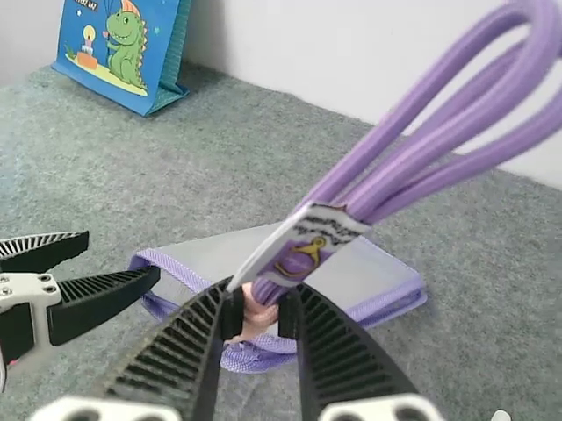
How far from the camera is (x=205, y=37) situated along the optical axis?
1.916 feet

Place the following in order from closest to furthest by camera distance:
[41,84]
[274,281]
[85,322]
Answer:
[274,281], [85,322], [41,84]

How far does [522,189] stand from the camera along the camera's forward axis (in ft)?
1.463

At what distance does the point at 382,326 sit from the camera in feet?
1.116

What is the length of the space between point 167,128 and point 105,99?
0.391 ft

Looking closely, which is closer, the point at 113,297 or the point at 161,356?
the point at 161,356

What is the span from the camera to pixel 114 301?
208 millimetres

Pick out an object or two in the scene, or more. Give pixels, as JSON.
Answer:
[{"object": "cords", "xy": [421, 149]}]

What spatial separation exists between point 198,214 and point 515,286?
31.6 cm

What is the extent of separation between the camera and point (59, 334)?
189 millimetres

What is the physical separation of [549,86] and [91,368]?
490mm

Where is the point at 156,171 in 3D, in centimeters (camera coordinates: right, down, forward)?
(-15.6, -4.7, 46.8)

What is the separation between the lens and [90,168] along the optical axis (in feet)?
1.541

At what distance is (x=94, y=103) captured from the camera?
1.824ft

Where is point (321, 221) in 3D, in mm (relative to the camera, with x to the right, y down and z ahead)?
(7, 2, 91)

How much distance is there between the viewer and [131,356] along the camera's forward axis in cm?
8.7

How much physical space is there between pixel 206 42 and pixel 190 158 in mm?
214

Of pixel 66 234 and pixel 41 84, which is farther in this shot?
pixel 41 84
